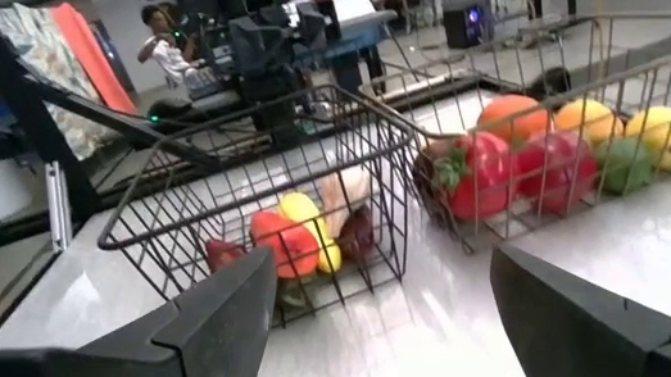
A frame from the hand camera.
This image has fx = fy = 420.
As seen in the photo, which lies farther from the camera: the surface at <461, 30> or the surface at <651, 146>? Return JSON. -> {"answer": "surface at <461, 30>"}
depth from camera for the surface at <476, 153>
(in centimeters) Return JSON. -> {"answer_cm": 32.5}
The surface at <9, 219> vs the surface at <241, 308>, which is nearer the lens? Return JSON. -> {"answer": "surface at <241, 308>"}
